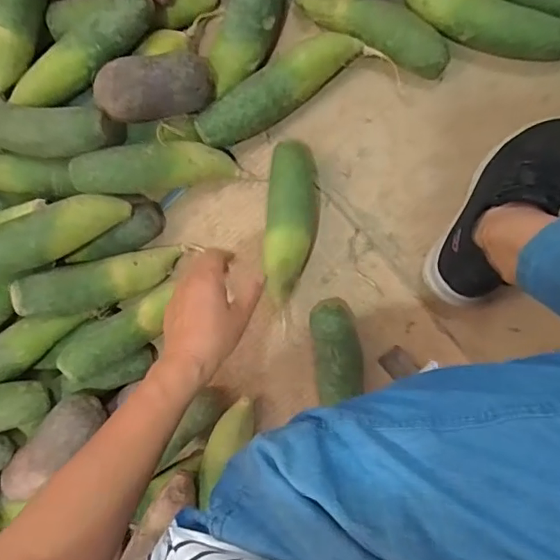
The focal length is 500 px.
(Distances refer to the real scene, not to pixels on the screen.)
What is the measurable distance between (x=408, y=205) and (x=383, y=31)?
0.660ft

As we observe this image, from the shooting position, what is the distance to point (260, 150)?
646 millimetres

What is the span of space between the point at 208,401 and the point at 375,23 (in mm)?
492

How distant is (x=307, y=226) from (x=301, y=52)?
0.655 ft

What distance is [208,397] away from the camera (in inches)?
24.84

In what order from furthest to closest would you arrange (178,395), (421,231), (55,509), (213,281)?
1. (421,231)
2. (213,281)
3. (178,395)
4. (55,509)

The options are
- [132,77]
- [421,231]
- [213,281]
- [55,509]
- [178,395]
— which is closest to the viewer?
[55,509]

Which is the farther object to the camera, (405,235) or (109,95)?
(405,235)

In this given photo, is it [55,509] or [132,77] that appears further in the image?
[132,77]

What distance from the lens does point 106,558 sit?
1.039 feet

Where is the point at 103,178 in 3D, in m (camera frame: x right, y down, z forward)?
(-0.204, -0.117, 0.579)

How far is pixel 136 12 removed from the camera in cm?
55.6

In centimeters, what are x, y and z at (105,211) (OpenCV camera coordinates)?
(-20.5, -8.1, 59.0)

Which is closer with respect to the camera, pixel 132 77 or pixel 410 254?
pixel 132 77

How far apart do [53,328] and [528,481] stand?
54.6cm

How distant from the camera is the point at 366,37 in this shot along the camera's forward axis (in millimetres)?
583

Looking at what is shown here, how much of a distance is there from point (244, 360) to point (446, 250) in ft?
0.953

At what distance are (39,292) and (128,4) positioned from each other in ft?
1.108

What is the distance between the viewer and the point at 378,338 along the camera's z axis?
0.633 meters

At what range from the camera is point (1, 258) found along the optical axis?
54.8cm

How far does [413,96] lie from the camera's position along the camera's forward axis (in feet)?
1.996

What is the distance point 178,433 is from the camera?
62.5cm

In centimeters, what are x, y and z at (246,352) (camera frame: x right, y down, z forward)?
(-4.3, 9.5, 65.9)
